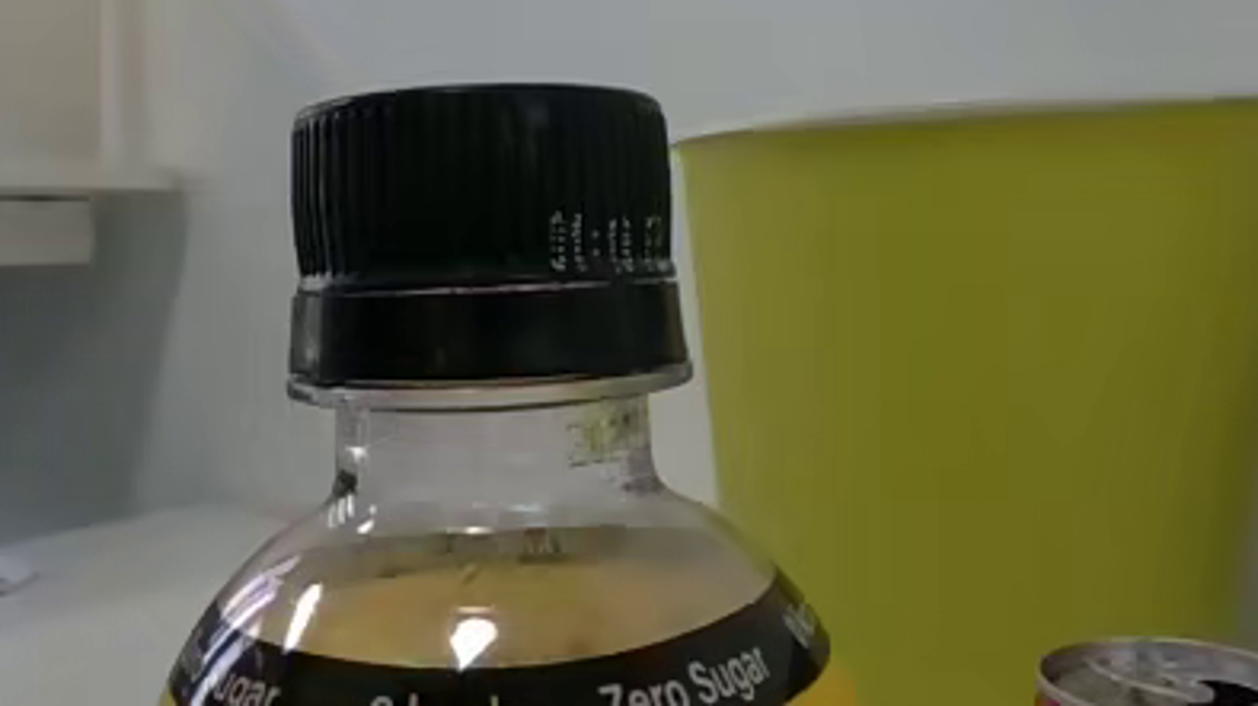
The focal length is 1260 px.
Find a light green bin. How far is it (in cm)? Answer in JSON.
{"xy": [965, 397], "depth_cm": 35.4}
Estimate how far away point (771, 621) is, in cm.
9.7
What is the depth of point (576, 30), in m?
0.678
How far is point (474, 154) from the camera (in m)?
0.089
